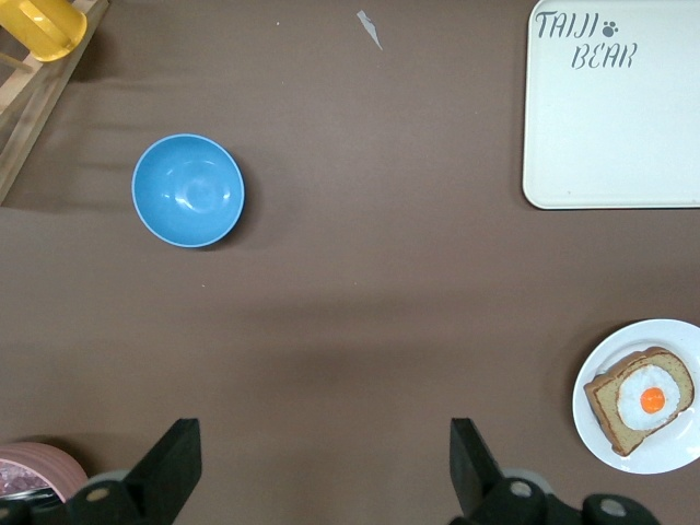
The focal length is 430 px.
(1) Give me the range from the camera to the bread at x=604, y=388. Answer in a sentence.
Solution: It's roughly 553 millimeters from the lens.
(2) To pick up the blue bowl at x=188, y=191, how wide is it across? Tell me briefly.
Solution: The blue bowl at x=188, y=191: about 129 millimeters.
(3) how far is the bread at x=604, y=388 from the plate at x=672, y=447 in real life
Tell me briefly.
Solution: Estimated: 151 millimeters.
